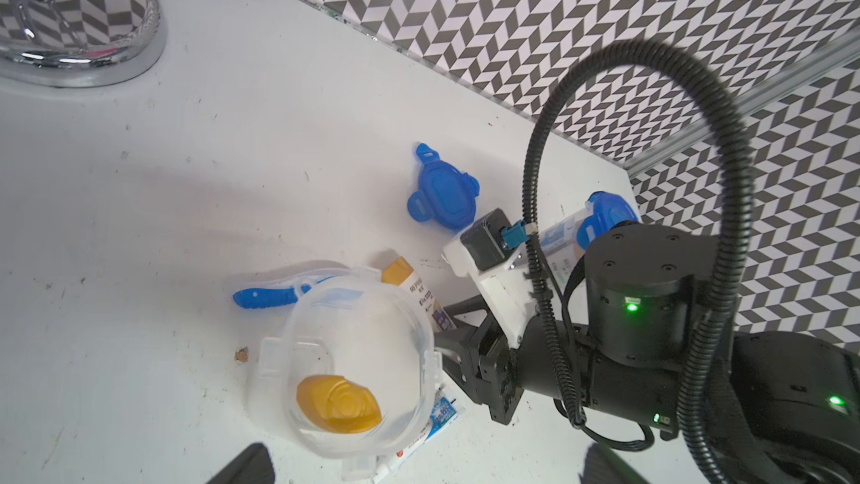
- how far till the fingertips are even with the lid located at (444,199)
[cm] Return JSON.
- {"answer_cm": 34.1}
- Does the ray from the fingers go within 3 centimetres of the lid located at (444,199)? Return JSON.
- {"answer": false}
